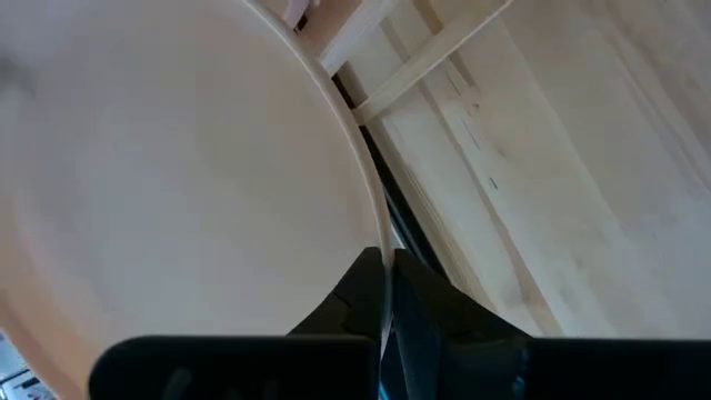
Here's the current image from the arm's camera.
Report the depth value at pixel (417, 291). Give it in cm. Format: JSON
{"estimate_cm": 7.6}
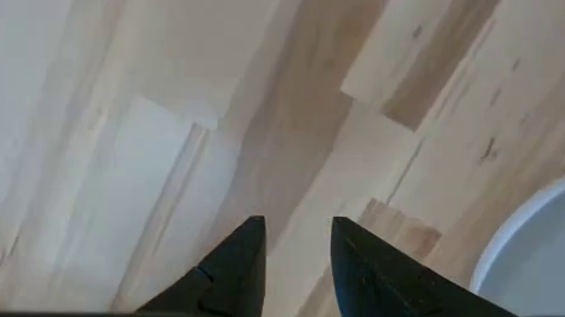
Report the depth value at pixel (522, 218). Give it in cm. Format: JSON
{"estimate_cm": 19.9}
